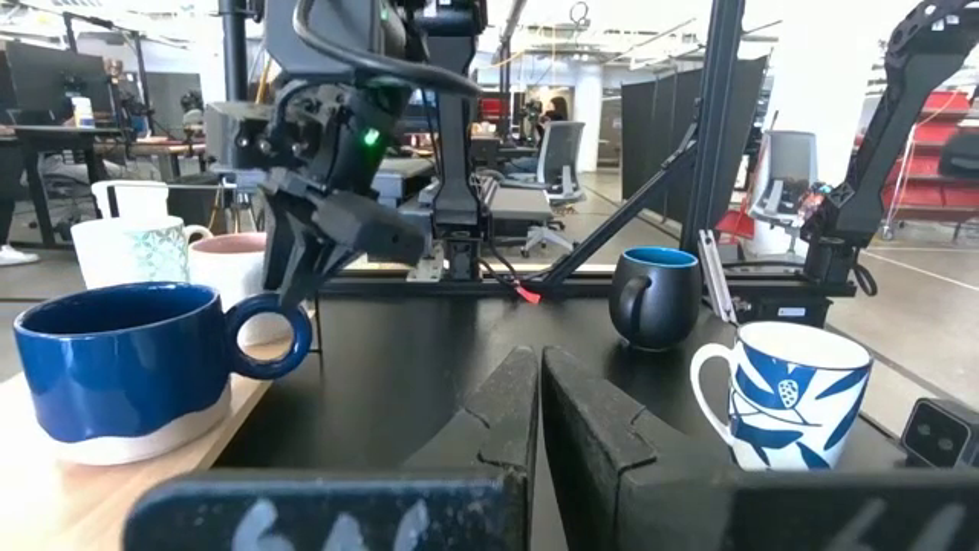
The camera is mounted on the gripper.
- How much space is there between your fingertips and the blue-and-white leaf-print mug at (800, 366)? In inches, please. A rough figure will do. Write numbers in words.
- Eleven inches
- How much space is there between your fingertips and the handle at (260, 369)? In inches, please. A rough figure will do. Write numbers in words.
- Twelve inches
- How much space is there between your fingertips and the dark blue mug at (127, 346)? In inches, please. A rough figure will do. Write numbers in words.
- Eleven inches
